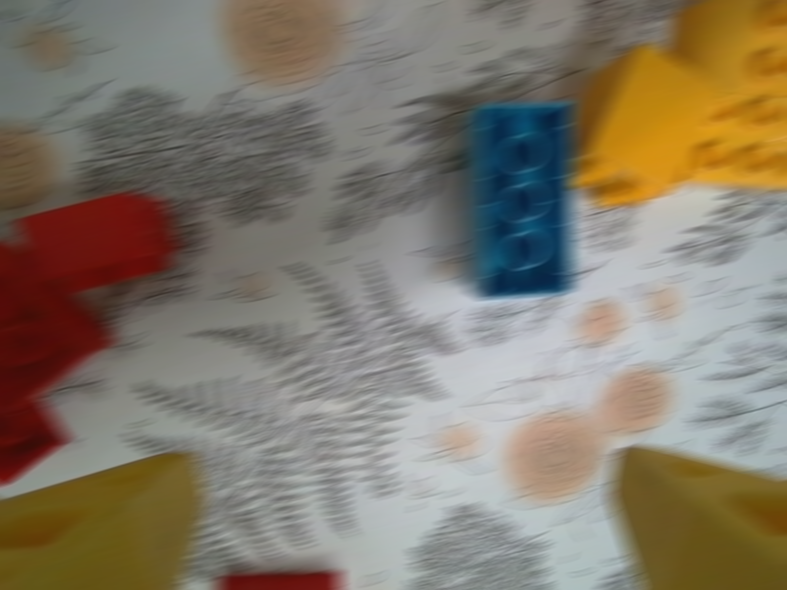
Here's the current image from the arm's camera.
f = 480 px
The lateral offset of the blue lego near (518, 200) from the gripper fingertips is 0.04 meters to the right.
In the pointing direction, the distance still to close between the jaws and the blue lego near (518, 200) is 0.09 meters.
